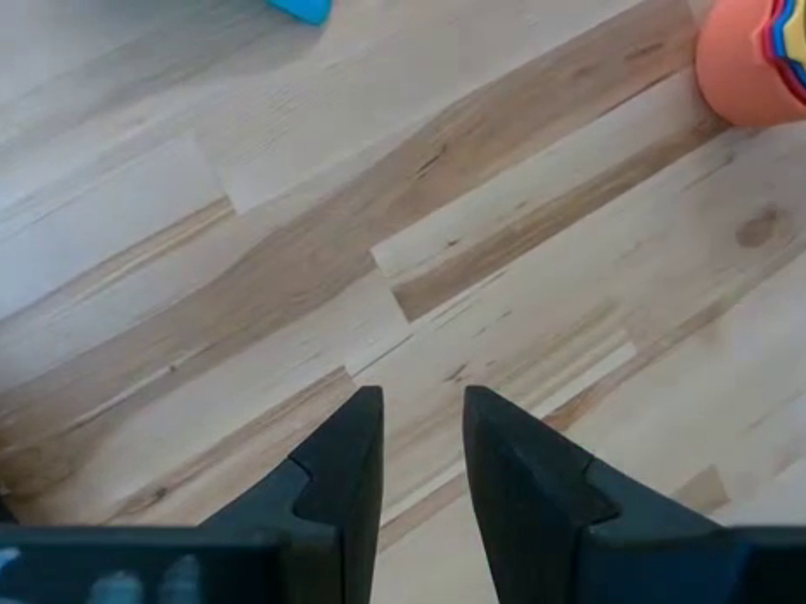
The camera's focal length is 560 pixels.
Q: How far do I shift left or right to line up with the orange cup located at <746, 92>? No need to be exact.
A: Best guess: 18 cm to the right.
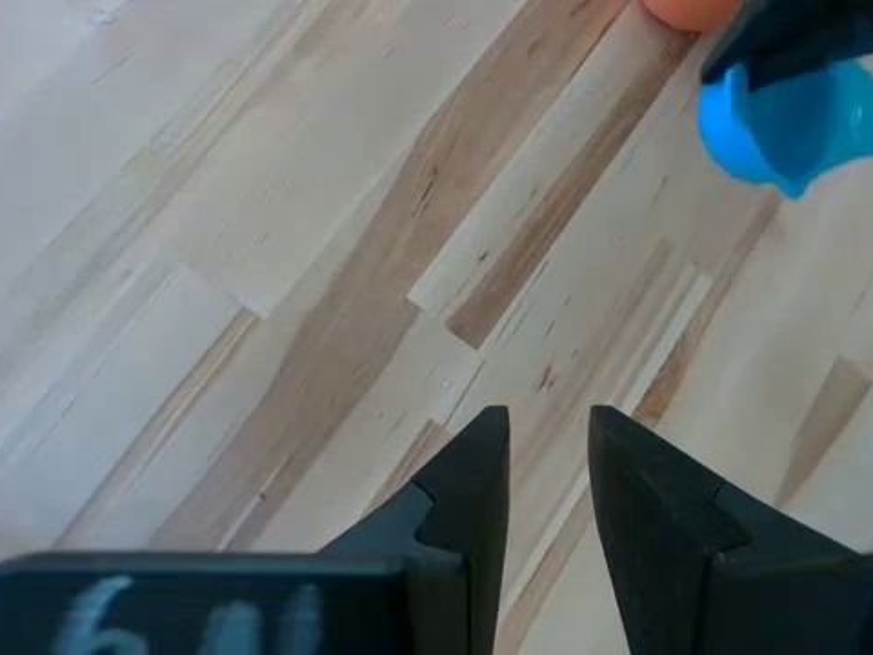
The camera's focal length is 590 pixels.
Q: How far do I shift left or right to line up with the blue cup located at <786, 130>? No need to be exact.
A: Best guess: 10 cm to the right.
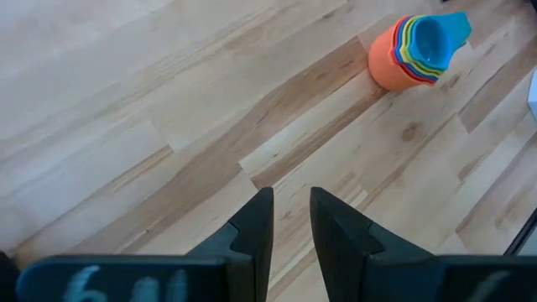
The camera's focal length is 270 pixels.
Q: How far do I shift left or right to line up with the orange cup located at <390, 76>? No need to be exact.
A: Best guess: 14 cm to the right.
